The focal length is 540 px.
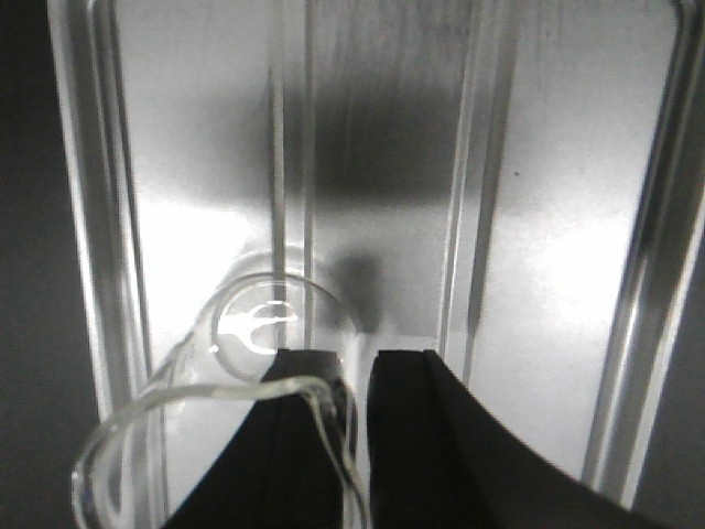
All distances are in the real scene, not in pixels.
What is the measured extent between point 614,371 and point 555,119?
72 millimetres

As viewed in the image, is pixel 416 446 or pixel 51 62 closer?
pixel 416 446

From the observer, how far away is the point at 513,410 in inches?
6.12

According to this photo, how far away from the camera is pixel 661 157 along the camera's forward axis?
13.2 cm

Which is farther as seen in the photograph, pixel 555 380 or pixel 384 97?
pixel 555 380

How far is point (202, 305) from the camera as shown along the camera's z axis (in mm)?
147

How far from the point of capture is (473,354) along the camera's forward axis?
15.0cm

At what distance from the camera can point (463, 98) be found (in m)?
0.130

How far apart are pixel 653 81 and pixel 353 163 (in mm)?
72

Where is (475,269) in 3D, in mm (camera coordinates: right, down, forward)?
(32, 6, 143)

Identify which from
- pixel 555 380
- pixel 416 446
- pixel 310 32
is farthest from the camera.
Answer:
pixel 555 380

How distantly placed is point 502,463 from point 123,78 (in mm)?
116

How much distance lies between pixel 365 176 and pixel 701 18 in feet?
0.271

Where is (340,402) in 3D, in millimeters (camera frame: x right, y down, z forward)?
(-2, 28, 99)

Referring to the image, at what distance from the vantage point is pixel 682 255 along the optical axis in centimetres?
13.8

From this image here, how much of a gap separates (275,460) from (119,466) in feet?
0.386

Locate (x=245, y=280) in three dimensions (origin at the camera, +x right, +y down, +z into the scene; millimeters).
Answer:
(-28, 9, 145)

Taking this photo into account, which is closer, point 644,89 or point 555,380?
point 644,89

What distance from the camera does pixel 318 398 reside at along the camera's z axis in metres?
0.096

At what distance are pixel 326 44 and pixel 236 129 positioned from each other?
0.029 metres

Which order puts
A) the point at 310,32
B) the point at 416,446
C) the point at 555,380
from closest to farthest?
1. the point at 416,446
2. the point at 310,32
3. the point at 555,380

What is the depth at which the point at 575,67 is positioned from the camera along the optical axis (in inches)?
5.01

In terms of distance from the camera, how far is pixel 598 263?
0.142 metres
